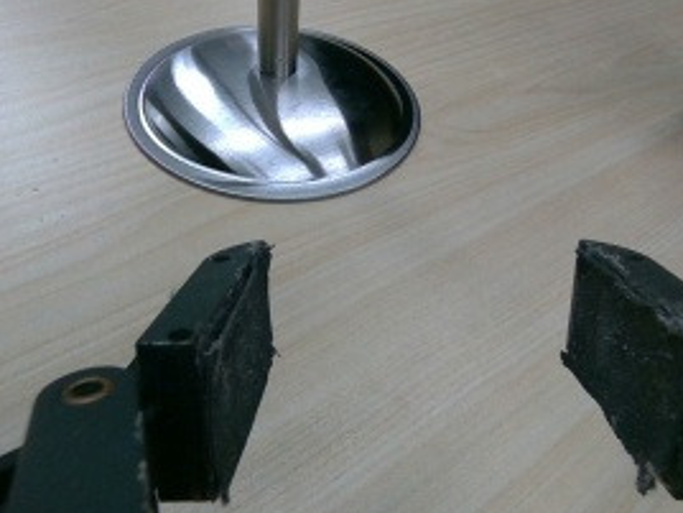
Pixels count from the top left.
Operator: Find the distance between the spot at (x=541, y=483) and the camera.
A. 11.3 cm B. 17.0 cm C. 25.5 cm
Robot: B.
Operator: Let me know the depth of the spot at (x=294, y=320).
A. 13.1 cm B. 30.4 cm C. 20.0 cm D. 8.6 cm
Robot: C.
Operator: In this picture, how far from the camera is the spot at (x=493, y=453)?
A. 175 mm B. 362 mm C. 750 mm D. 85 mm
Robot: A.
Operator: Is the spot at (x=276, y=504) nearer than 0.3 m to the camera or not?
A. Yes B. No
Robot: A.
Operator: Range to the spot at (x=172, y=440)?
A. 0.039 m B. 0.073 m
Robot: B.
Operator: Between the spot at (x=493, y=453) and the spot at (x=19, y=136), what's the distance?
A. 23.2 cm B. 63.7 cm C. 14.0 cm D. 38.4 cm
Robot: A.
